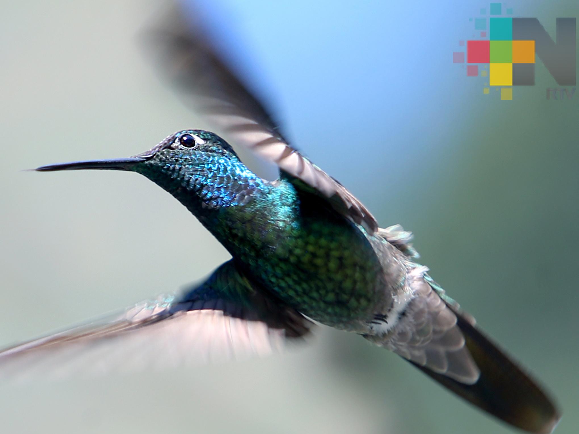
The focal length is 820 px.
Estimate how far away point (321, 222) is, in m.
0.165
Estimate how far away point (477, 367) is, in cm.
19.0
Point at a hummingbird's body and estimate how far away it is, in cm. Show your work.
Location: (278, 264)
Endpoints: (40, 170), (556, 411)
Apparent size = √((556 - 40)² + (411 - 170)²) = 570 px
Real size ≈ 11.3 cm
Distance from the camera = focal length · real size / apparent size = 820 · 11.3 / 570 = 16.3 cm
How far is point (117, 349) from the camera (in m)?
0.145
